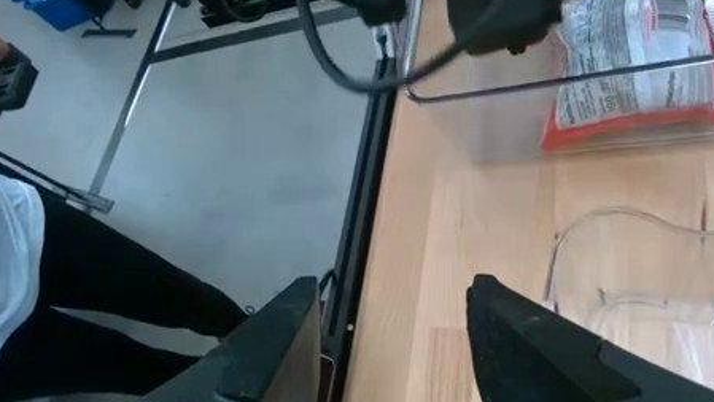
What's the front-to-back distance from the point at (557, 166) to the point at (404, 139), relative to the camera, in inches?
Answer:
3.1 in
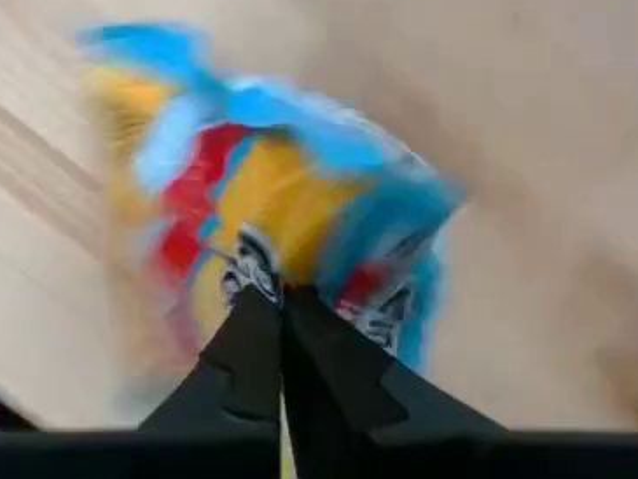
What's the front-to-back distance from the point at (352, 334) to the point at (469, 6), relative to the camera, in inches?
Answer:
4.5 in
